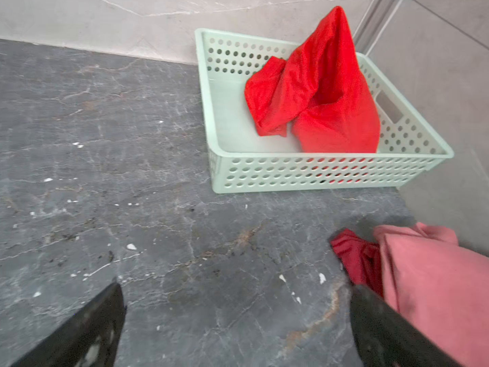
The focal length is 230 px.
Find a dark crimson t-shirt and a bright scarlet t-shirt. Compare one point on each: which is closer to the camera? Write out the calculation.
Dark crimson t-shirt: at (357, 259), depth ~ 25.9 cm
Bright scarlet t-shirt: at (318, 99), depth ~ 35.5 cm
Depths: 25.9 < 35.5
Answer: dark crimson t-shirt
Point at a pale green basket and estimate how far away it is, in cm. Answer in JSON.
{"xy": [315, 174], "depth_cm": 29.4}
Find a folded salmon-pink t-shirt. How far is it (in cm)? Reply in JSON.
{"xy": [477, 298], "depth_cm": 21.0}
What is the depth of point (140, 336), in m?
0.20
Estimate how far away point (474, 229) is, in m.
0.33
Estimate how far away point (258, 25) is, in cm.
45.6
